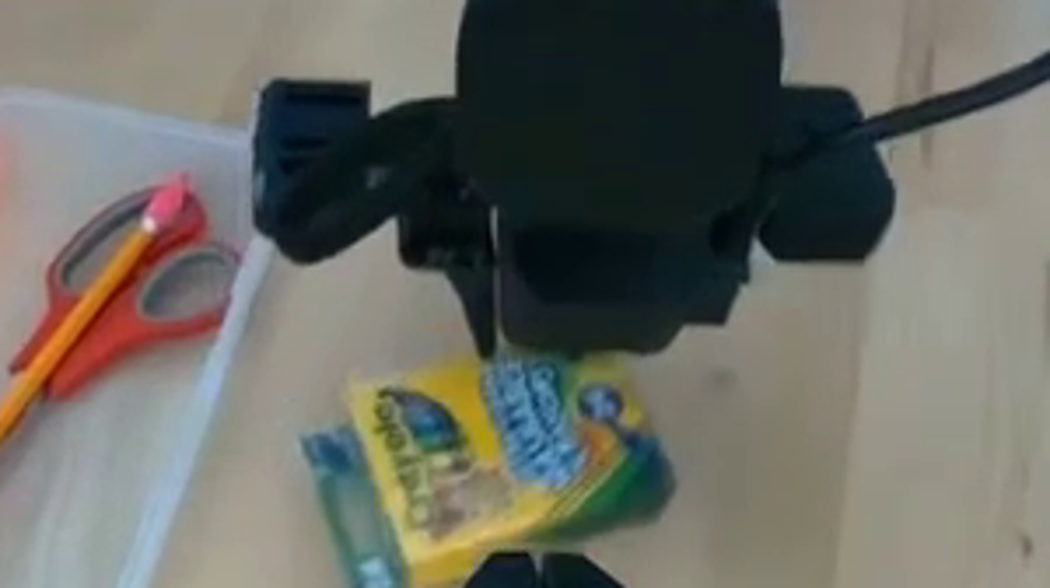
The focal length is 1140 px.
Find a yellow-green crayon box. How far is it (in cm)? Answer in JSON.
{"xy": [491, 453], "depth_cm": 40.8}
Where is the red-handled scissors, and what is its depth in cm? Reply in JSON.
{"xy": [173, 306], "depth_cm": 44.5}
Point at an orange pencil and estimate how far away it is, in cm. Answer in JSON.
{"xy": [173, 194], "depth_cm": 46.1}
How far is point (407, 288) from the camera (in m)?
0.455
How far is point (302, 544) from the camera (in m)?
0.409
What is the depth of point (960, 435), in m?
0.419
